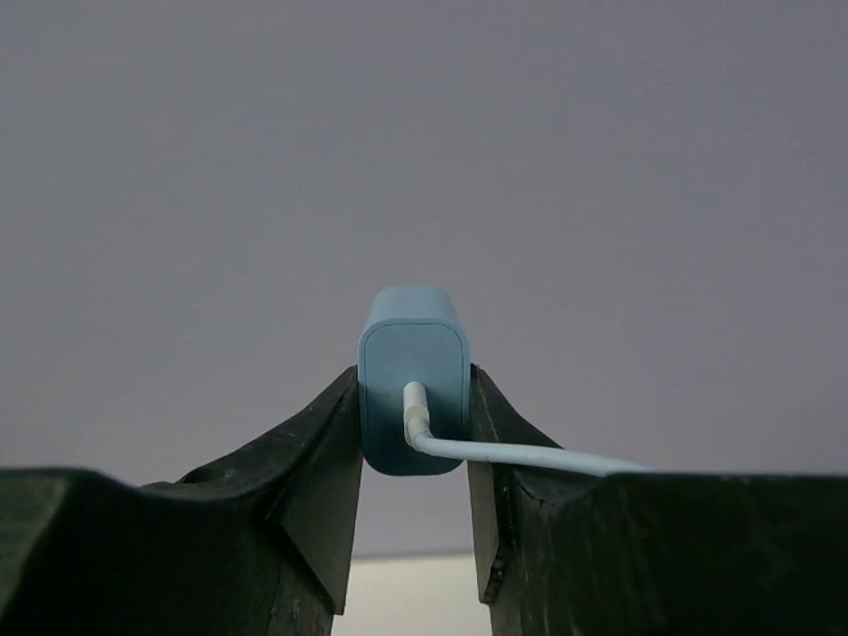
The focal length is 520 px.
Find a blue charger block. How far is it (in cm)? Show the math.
Pixel: (414, 338)
Endpoints: (358, 380), (469, 380)
Apparent span = 469 − 358 = 111 px
Actual span ≈ 2.7 cm
Distance = focal length × actual span ÷ apparent span = 520 × 2.7 ÷ 111 = 12.6 cm
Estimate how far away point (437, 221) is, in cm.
37.2
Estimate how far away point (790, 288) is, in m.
0.38
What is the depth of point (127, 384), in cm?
45.6
